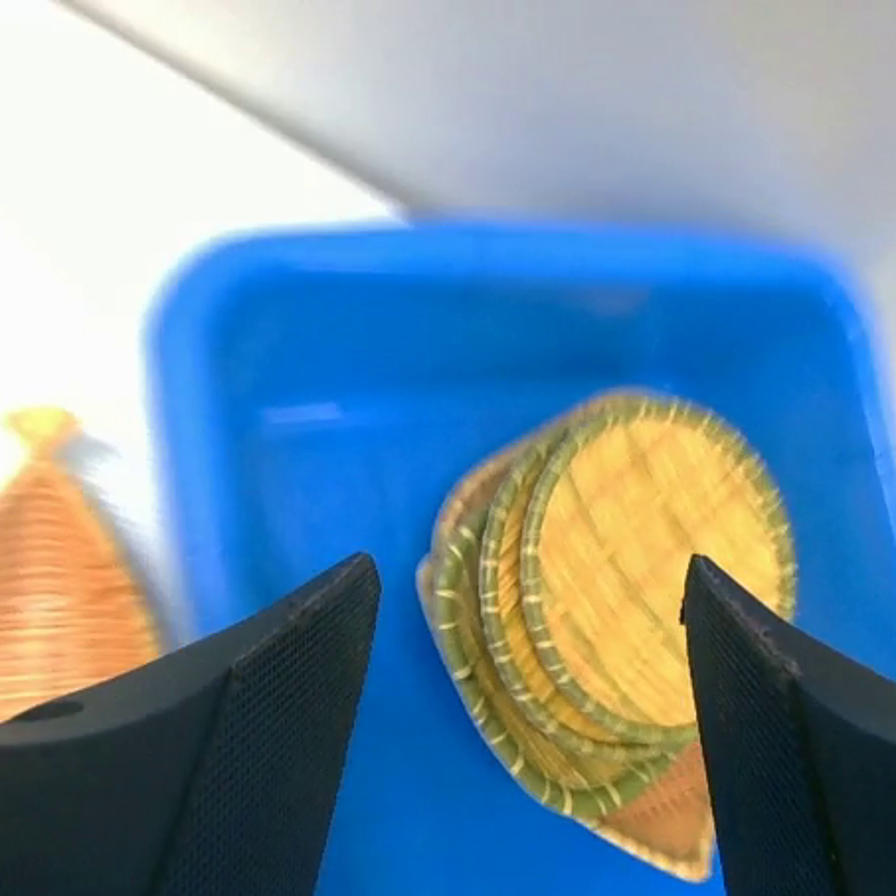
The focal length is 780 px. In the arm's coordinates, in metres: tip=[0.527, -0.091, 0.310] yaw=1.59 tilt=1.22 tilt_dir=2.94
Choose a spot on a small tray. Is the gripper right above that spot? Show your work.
Small tray: at (341, 370)
Spot straight below the gripper: (251, 643)
Error right in the picture ≈ 0.020 m
Error up in the picture ≈ 0.133 m
Picture right, in the arm's axes = (cos(yaw), sin(yaw)) = (cos(1.59), sin(1.59)) = (-0.019, 1.000)
Picture up, in the arm's axes = (-sin(yaw), cos(yaw)) = (-1.000, -0.019)
Move = error right * picture right + error up * picture up = 0.020 * (-0.019, 1.000) + 0.133 * (-1.000, -0.019) = (-0.133, 0.017) m
Goal = tip + move = (0.527, -0.091) + (-0.133, 0.017) = (0.394, -0.074) m
Distance to move = sqrt((-0.133)^2 + 0.017^2) = 0.134 m
Lined up (within 0.02 m)? 0.134 >= 0.02, so no
